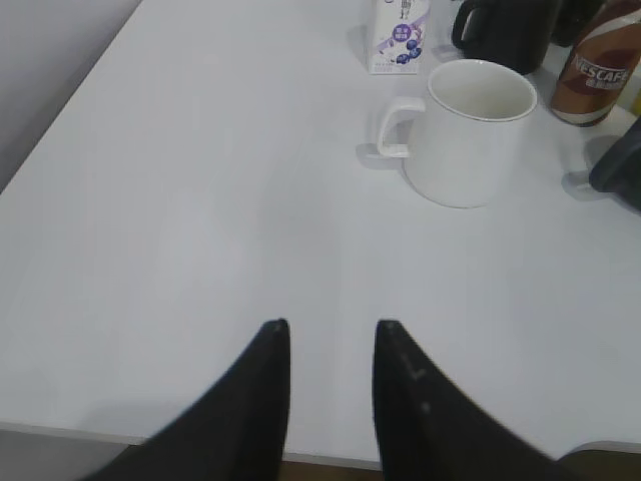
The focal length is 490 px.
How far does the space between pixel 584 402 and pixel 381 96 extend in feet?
1.07

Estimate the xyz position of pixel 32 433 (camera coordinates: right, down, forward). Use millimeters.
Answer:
(-161, 117, 278)

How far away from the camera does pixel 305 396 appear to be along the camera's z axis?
0.29 metres

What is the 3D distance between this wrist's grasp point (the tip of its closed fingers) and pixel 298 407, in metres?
0.18

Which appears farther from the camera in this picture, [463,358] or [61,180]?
[61,180]

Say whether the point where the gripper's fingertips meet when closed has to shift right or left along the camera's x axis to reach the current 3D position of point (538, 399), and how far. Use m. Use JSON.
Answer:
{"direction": "right", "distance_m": 0.127}

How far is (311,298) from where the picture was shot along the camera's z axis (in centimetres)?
33.9

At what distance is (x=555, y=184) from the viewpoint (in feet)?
1.39

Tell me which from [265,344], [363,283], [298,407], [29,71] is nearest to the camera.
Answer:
[265,344]

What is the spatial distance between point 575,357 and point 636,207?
0.17 m

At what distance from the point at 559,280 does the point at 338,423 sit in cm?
19.2

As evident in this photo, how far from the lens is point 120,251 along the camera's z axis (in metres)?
0.36

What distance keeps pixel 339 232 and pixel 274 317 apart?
0.285 ft

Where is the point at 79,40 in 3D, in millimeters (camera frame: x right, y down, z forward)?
(-265, -201, 547)

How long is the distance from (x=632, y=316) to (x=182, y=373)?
30.0 centimetres

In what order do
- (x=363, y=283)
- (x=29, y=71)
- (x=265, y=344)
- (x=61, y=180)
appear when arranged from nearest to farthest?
(x=265, y=344), (x=363, y=283), (x=61, y=180), (x=29, y=71)

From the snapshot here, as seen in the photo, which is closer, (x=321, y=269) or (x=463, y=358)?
(x=463, y=358)

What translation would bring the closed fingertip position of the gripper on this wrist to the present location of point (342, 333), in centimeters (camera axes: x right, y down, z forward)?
(1.1, 3.6, 20.2)

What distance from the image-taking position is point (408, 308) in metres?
0.34

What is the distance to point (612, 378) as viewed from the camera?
1.011ft

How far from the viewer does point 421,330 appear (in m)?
0.33

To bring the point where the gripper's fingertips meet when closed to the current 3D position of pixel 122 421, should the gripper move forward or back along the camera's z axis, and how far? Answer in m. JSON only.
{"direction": "forward", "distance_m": 0.160}

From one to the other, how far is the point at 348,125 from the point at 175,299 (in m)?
0.23

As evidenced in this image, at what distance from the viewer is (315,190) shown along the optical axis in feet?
1.34

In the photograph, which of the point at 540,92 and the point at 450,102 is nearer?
the point at 450,102

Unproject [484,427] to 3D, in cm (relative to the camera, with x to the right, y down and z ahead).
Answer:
(2.4, 3.0, 7.4)

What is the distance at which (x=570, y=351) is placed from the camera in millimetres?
320
